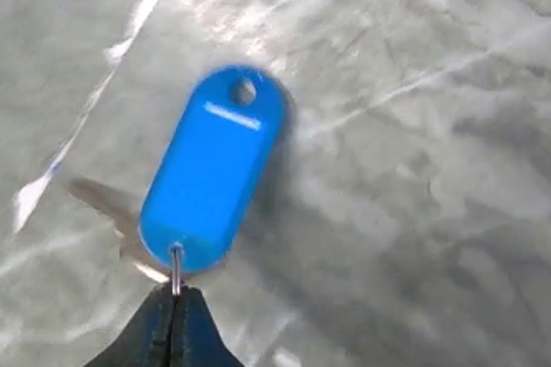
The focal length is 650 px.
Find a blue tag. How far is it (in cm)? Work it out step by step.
Location: (231, 120)
Endpoints: (168, 149), (255, 187)
Span in the image = √((255 − 168)² + (187 − 149)²) = 95 px
True span ≈ 2.1 cm
Distance from the camera = focal length × true span / span in the image = 650 × 2.1 / 95 = 14.4 cm
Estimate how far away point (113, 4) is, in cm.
15.8
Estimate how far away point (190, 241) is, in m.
0.147
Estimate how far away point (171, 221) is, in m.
0.146
